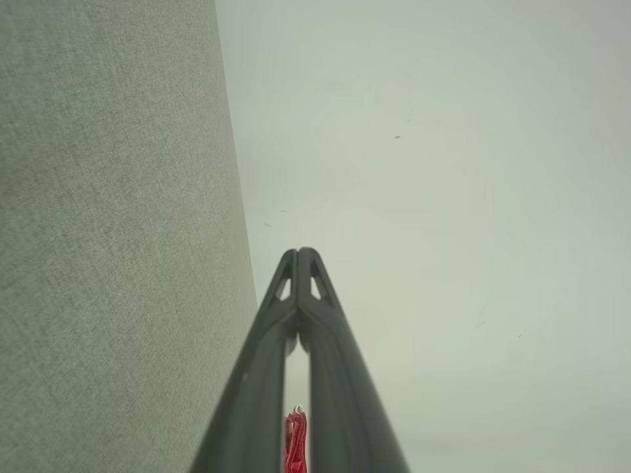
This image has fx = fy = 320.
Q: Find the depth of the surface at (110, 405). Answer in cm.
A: Approximately 18.5 cm.
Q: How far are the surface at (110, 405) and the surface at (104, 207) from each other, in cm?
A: Roughly 12.5 cm in a straight line.
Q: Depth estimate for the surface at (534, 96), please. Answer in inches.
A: The surface at (534, 96) sits about 17.9 in away.
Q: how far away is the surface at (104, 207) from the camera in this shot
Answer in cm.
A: About 18.5 cm from the camera.
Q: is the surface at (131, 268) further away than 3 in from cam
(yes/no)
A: yes
